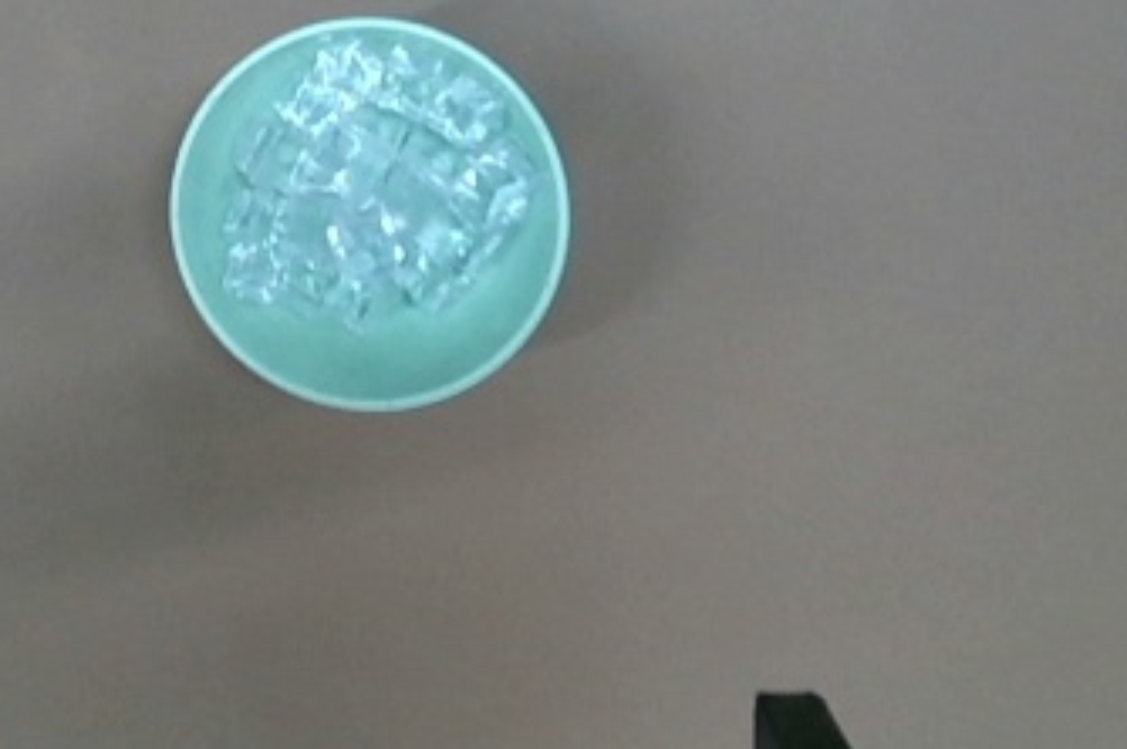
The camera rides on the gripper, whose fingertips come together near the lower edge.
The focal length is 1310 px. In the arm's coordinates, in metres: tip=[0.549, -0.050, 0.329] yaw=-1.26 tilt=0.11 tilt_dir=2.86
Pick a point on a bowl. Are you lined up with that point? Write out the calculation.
Bowl: pixel (528, 301)
Going straight down, the gripper lands at: (471, 235)
Gap right in the image ≈ 0.020 m
Gap up in the image ≈ -0.018 m
Image right, in the arm's axes = (cos(yaw), sin(yaw)) = (cos(-1.26), sin(-1.26)) = (0.306, -0.952)
Image up, in the arm's axes = (-sin(yaw), cos(yaw)) = (0.952, 0.306)
Move = gap right * image right + gap up * image up = 0.020 * (0.306, -0.952) + (-0.018) * (0.952, 0.306) = (-0.011, -0.025) m
New position = tip + move = (0.549, -0.050) + (-0.011, -0.025) = (0.538, -0.075) m
Length of the move = sqrt((-0.011)^2 + (-0.025)^2) = 0.027 m
Lined up (within 0.02 m)? 0.027 >= 0.02, so no
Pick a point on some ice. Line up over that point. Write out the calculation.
Ice: pixel (369, 207)
Going straight down, the gripper lands at: (471, 235)
Gap right in the image ≈ -0.035 m
Gap up in the image ≈ 0.011 m
Image right, in the arm's axes = (cos(yaw), sin(yaw)) = (cos(-1.26), sin(-1.26)) = (0.306, -0.952)
Image up, in the arm's axes = (-sin(yaw), cos(yaw)) = (0.952, 0.306)
Move = gap right * image right + gap up * image up = -0.035 * (0.306, -0.952) + 0.011 * (0.952, 0.306) = (0.000, 0.037) m
New position = tip + move = (0.549, -0.050) + (0.000, 0.037) = (0.549, -0.013) m
Length of the move = sqrt(0.000^2 + 0.037^2) = 0.037 m
Lined up before moving (within 0.02 m)? 0.037 >= 0.02, so no
